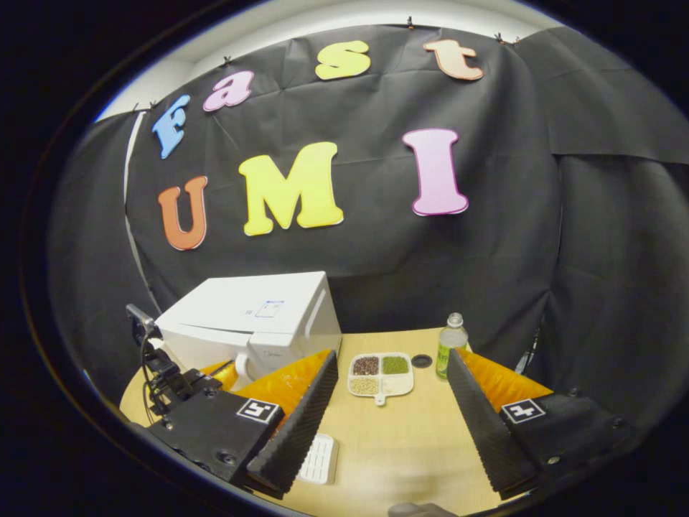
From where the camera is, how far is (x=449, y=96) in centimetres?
51.3

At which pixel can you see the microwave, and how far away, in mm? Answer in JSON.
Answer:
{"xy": [254, 316], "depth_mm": 424}

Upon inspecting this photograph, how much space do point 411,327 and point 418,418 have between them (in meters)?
0.47

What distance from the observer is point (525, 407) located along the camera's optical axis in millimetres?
48

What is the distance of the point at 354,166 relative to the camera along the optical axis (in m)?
0.66

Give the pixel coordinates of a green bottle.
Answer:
(451, 345)

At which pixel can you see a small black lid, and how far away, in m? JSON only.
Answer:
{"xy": [421, 360], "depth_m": 0.513}

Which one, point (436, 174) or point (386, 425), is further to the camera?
point (436, 174)

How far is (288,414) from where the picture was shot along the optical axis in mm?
73

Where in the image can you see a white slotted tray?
(319,459)

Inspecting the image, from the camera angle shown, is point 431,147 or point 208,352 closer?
point 208,352

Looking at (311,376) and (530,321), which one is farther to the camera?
(530,321)

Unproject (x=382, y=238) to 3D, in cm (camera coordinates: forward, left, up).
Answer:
(70.2, -11.5, 7.2)

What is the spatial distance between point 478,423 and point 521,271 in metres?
0.79

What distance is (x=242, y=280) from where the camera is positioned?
0.65 metres

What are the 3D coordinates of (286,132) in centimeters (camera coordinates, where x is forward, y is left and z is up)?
(65.7, 22.0, 48.0)

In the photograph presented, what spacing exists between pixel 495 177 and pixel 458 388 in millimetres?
723

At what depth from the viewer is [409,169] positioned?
2.057 ft

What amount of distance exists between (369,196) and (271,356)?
0.56m

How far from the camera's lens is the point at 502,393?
68 mm

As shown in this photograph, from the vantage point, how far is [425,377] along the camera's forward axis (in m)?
0.45
